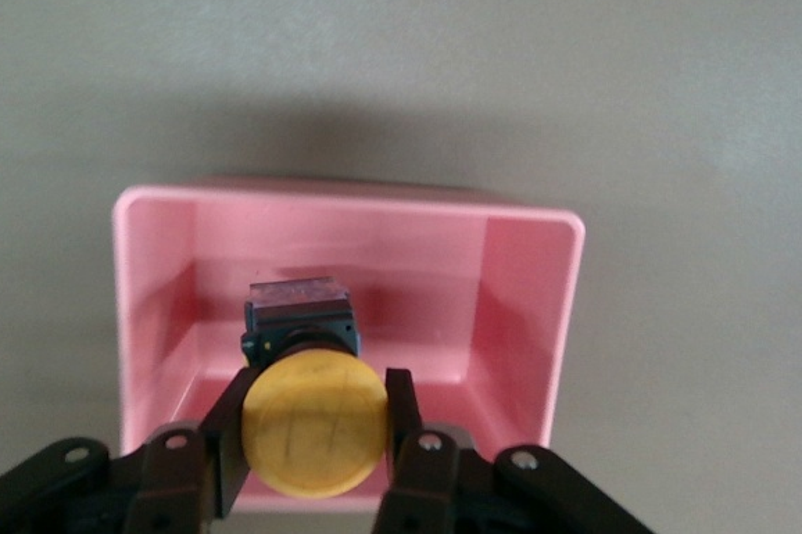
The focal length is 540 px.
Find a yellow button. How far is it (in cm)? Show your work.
Position in the image: (312, 415)
Endpoints: (314, 350), (314, 497)
Size in the image = 497 - 350 = 147 px
Actual size: about 3.6 cm
Depth = focal length * actual size / size in the image = 540 * 3.6 / 147 = 13.2 cm
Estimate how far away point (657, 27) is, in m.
0.229
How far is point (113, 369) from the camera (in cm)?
23.8
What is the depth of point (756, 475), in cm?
28.4
